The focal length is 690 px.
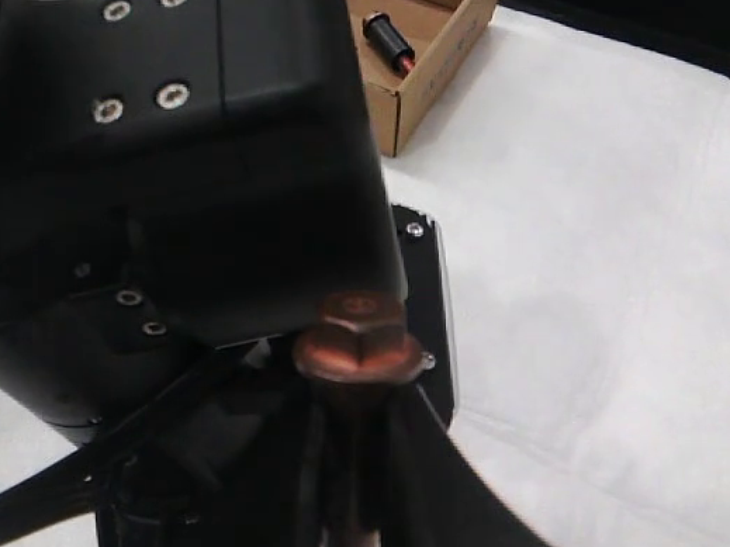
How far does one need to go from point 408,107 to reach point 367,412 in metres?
0.31

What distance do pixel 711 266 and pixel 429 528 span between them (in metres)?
0.34

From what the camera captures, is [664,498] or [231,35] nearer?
[231,35]

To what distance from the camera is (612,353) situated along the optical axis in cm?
33.9

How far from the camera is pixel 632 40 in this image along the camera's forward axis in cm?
48.0

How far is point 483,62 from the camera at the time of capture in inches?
17.77

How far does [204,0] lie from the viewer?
0.11 metres

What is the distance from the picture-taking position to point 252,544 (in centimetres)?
7.0

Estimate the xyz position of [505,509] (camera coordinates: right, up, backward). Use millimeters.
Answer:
(16, -27, -80)

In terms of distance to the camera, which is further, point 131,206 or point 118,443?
point 118,443

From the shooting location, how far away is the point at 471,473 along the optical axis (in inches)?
3.45

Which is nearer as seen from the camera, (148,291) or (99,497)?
(148,291)

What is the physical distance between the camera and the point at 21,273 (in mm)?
110

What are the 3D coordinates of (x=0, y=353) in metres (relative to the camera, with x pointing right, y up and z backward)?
(-0.064, -0.014, -0.123)

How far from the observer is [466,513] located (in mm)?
78

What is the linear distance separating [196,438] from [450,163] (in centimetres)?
28.6

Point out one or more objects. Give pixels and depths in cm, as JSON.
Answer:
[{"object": "copper-coloured bolt", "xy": [350, 348], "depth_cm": 9.9}]

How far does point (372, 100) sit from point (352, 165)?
0.28 m
